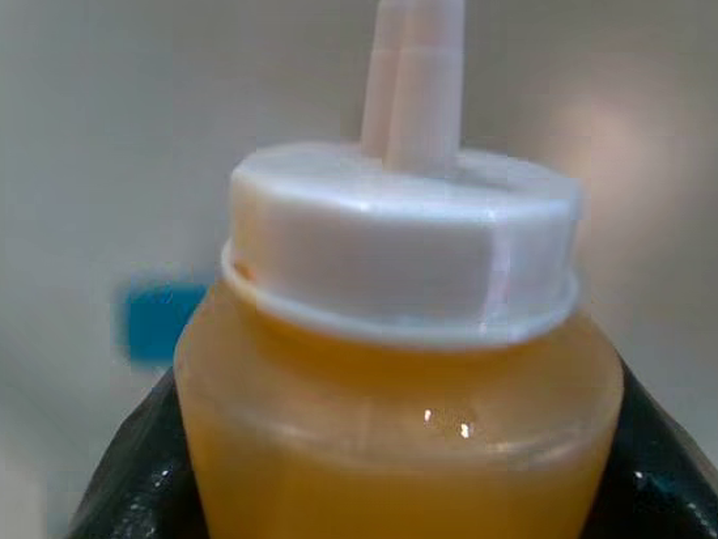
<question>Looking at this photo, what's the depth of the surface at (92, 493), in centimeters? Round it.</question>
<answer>6 cm</answer>
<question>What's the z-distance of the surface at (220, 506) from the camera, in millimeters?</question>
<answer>59 mm</answer>
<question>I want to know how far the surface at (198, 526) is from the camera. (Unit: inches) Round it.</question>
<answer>2 in</answer>
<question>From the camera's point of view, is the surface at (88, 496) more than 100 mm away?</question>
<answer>no</answer>
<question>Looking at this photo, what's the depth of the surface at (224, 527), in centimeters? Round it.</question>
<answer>6 cm</answer>
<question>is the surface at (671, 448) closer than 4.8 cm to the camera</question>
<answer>no</answer>
